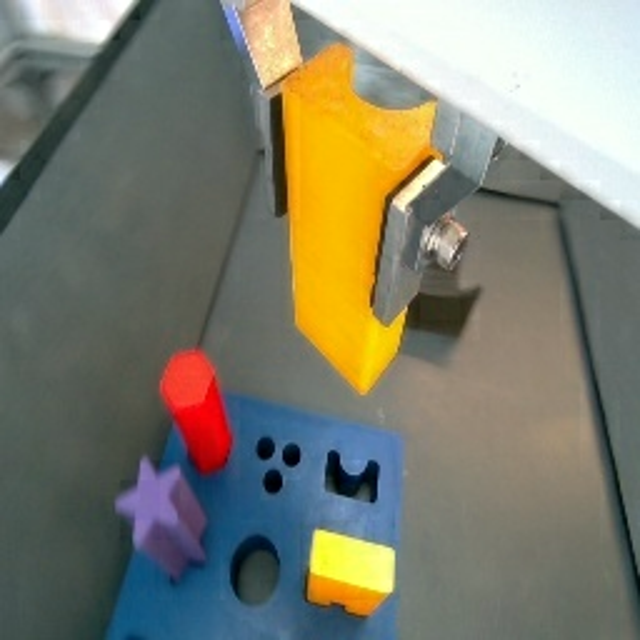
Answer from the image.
Prompt: Estimate the distance between the camera and pixel column 423, row 621.
Response: Somewhere near 14.4 inches.

Prompt: Camera distance of pixel column 263, row 208?
Response: Maybe 23.7 inches.

Prompt: What is the Euclidean distance between pixel column 423, row 621 and pixel column 96, row 446?
Response: I'd say 13.1 inches.

Prompt: Give the 3D distance separating pixel column 311, row 101 and pixel column 263, row 208.
Response: My estimate is 19.3 inches.

Prompt: In terms of distance from the camera, by what margin does pixel column 96, row 446 exceed pixel column 311, row 101?
Response: I'd say 9.6 inches.

Prompt: what is distance between pixel column 551, row 513 and pixel column 311, row 266
Response: Close to 15.4 inches.

